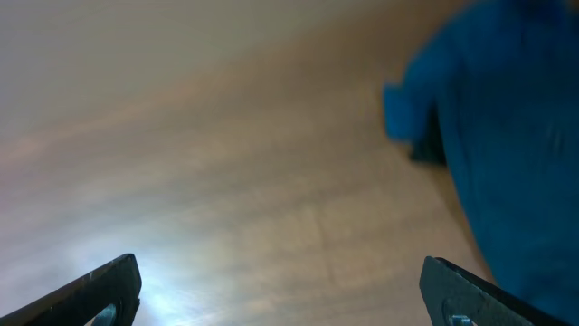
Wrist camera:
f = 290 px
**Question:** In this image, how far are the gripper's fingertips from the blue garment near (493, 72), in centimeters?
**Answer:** Approximately 37.6cm.

